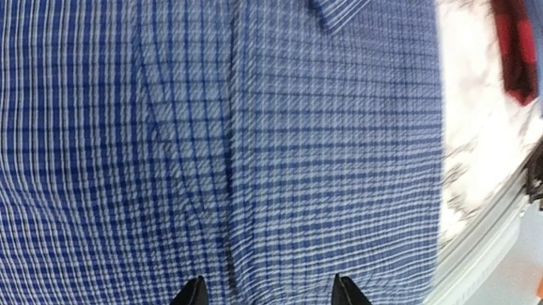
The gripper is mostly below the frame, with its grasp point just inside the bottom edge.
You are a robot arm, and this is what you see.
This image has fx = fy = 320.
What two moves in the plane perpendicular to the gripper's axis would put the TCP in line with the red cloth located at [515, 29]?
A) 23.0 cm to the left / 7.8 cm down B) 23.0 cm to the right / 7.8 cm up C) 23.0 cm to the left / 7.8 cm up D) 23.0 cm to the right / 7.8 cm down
B
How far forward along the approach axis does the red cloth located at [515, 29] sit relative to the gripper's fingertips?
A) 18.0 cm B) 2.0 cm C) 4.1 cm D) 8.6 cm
A
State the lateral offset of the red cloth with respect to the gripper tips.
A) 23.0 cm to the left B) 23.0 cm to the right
B
